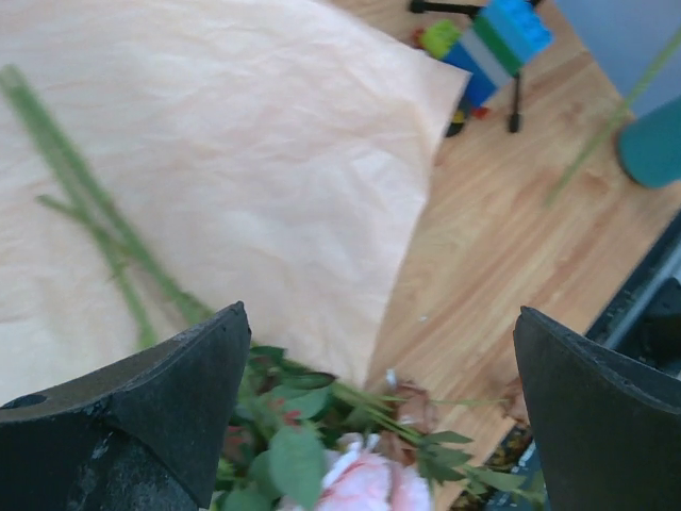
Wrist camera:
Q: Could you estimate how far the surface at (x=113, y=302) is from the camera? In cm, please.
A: 34.8cm
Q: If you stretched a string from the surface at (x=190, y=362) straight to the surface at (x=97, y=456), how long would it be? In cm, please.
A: 3.4cm
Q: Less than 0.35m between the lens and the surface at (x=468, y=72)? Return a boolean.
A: false
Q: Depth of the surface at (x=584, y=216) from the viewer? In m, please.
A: 0.535m
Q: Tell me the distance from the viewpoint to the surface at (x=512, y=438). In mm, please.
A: 426mm
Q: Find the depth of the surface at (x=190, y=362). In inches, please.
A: 4.1in
